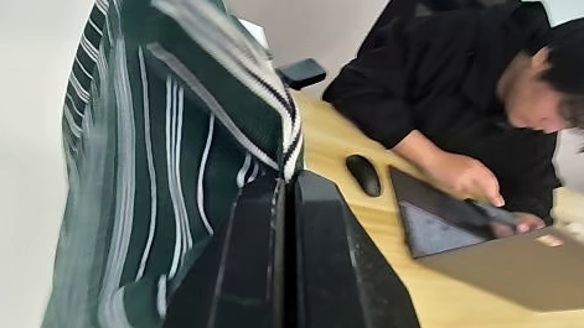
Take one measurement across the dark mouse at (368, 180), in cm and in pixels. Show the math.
Real size ≈ 9.4 cm
Endpoints: (352, 155), (378, 195)
Apparent size = √((378 − 352)² + (195 − 155)²) = 48 px
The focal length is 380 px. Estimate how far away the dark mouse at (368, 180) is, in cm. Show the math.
Depth = focal length × real size / apparent size = 380 × 9.4 / 48 = 74.4 cm
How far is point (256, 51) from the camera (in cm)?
10.5
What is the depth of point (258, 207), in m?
0.075
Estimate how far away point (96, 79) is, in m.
0.186
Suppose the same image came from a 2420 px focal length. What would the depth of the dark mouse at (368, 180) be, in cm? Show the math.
Depth = focal length × real size / apparent size = 2420 × 9.4 / 48 = 473.9 cm
